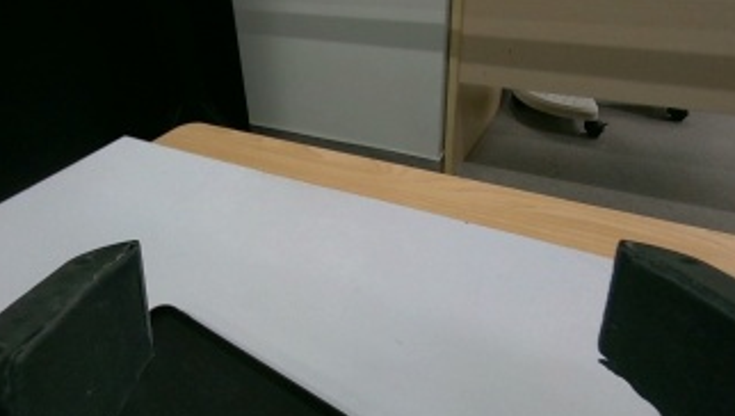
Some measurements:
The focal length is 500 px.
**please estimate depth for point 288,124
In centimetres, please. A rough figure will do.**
180 cm

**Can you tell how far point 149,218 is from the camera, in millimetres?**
420 mm

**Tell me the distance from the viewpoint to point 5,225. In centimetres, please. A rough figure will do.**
42 cm

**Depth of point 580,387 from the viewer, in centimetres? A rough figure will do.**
27 cm

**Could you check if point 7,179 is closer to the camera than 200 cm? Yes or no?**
yes

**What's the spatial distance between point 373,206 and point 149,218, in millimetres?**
195 mm

